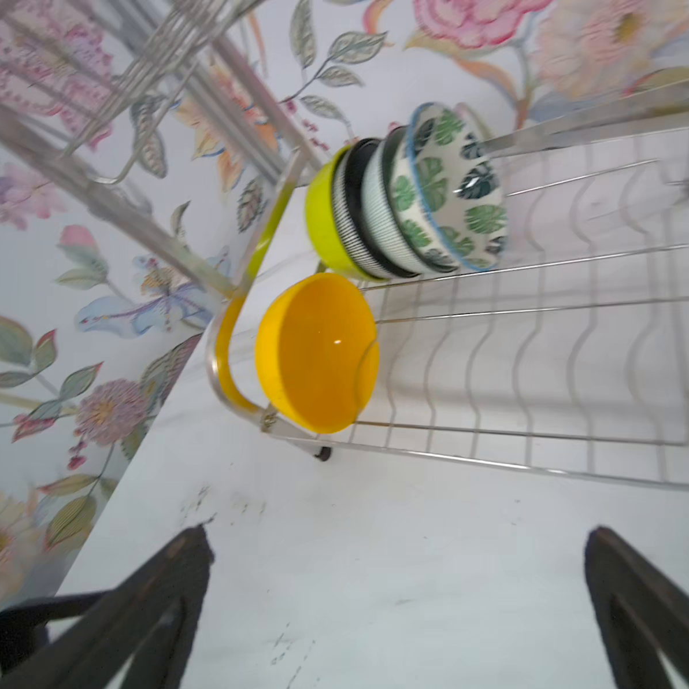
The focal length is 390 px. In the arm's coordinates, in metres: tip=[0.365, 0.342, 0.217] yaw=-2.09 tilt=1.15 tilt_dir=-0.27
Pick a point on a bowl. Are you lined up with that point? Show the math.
Bowl: pixel (315, 340)
Spot straight below the gripper: (545, 593)
Offset right in the image ≈ -0.119 m
Offset up in the image ≈ 0.156 m
Image right, in the arm's axes = (cos(yaw), sin(yaw)) = (cos(-2.09), sin(-2.09)) = (-0.496, -0.868)
Image up, in the arm's axes = (-sin(yaw), cos(yaw)) = (0.868, -0.496)
Move = offset right * image right + offset up * image up = -0.119 * (-0.496, -0.868) + 0.156 * (0.868, -0.496) = (0.194, 0.026) m
Goal = tip + move = (0.365, 0.342) + (0.194, 0.026) = (0.559, 0.368) m
Length of the move = sqrt(0.194^2 + 0.026^2) = 0.196 m
Lined up (within 0.02 m)? 0.196 >= 0.02, so no
